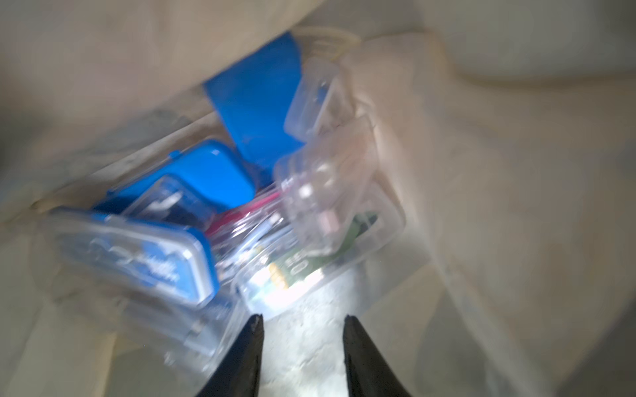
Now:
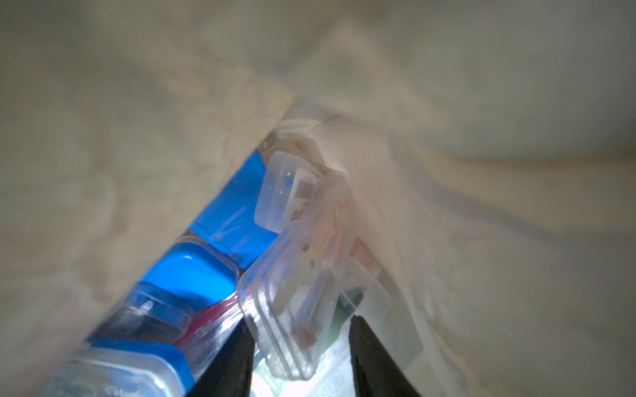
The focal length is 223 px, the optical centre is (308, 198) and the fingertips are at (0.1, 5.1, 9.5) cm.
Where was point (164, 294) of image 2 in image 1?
[190, 189]
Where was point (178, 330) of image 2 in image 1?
[202, 224]
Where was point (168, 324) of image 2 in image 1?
[194, 215]
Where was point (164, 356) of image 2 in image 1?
[192, 236]
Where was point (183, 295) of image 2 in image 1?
[207, 195]
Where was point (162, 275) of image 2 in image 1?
[190, 168]
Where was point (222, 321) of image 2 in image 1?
[241, 224]
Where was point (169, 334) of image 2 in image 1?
[195, 226]
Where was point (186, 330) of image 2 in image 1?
[209, 227]
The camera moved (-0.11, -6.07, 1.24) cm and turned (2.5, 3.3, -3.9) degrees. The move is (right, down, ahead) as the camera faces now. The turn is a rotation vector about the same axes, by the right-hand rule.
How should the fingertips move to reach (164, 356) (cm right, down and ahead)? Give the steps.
In image 1: (192, 236)
Lens distortion: small
With the camera's turn undone = (192, 236) rotated by (-2.5, -3.3, 3.9) degrees = (171, 239)
Shift in y = 239 - 356 = -117 px
Pixels from centre = 239 - 198 = 41 px
Depth = (focal length * move down - pixels from centre * move ahead) / shift = (223 * (-6.07) - 41 * 1.24) / (-117) = (-1353.61 - 50.84) / (-117) = -1404.45 / (-117) = 12.0 cm
Right of the camera: about -7.8 cm
Down from the camera: about 8.0 cm
From the fingertips = (right, down, depth) - fingertips = (-7.8, 8.0, 12.0) - (0.1, 5.1, 9.5) = (-7.9, 2.9, 2.5) cm
Between the fingers? no
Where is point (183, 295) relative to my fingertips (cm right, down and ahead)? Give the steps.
In image 1: (207, 195)
Lens distortion: small
With the camera's turn undone = (207, 195) rotated by (-2.5, -3.3, 3.9) degrees = (191, 197)
Shift in y = 197 - 295 = -98 px
Pixels from centre = 197 - 198 = -1 px
Depth = (focal length * move down - pixels from centre * move ahead) / shift = (223 * (-6.07) - (-1) * 1.24) / (-98) = (-1353.61 - (-1.24)) / (-98) = -1352.37 / (-98) = 13.8 cm
Right of the camera: about -7.7 cm
Down from the camera: about 5.6 cm
From the fingertips = (right, down, depth) - fingertips = (-7.7, 5.6, 13.8) - (0.1, 5.1, 9.5) = (-7.8, 0.5, 4.3) cm
Between the fingers? no
